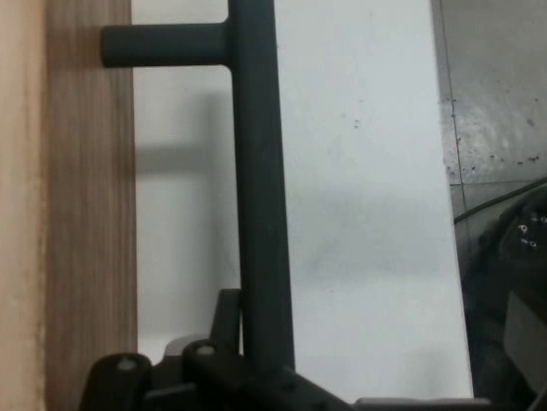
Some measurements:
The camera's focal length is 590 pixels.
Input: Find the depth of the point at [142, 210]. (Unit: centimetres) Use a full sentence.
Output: The distance between the lens and the point at [142, 210] is 25.3 centimetres.
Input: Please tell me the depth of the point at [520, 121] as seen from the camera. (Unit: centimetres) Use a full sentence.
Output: The range from the camera to the point at [520, 121] is 87.5 centimetres.
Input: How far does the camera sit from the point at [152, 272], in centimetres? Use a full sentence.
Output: Along the camera's viewing axis, the point at [152, 272] is 24.8 centimetres out.
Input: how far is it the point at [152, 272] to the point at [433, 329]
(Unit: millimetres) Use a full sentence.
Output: The direct distance between the point at [152, 272] and the point at [433, 329] works out to 119 millimetres.
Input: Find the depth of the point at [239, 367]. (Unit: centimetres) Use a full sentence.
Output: In camera coordinates, the point at [239, 367] has a depth of 11.9 centimetres.
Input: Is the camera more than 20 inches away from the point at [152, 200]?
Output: no
